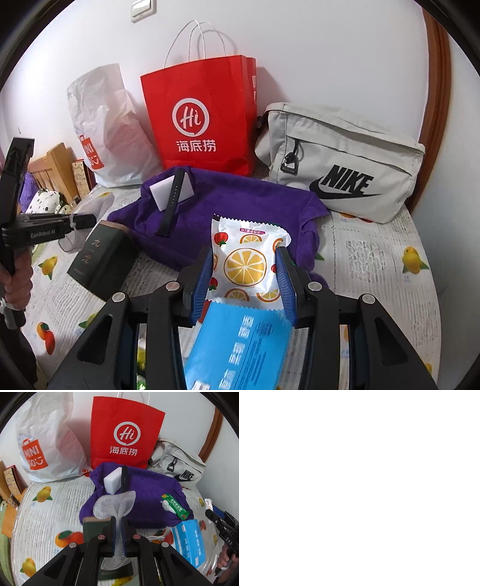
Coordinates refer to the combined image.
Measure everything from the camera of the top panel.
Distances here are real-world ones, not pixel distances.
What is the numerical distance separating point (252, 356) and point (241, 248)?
0.346 feet

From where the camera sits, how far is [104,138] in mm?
307

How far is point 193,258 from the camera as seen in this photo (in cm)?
27.0

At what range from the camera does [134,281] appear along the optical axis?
23.7 cm

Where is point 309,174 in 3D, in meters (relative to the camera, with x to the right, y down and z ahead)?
(0.115, -0.052, 0.310)

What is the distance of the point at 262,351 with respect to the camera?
126 millimetres

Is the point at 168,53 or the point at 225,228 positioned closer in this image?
the point at 225,228

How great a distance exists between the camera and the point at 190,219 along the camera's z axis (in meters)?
0.335

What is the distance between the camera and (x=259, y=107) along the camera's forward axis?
1.340 ft

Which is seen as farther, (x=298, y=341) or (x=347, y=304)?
(x=298, y=341)

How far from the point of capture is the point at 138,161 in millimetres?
399

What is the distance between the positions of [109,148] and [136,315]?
1.351 ft

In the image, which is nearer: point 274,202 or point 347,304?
point 347,304

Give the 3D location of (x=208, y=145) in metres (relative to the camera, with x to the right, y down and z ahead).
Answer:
(-0.075, -0.124, 0.371)

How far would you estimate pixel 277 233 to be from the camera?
126 mm

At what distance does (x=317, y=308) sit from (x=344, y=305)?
17mm

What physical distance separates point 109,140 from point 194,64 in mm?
250
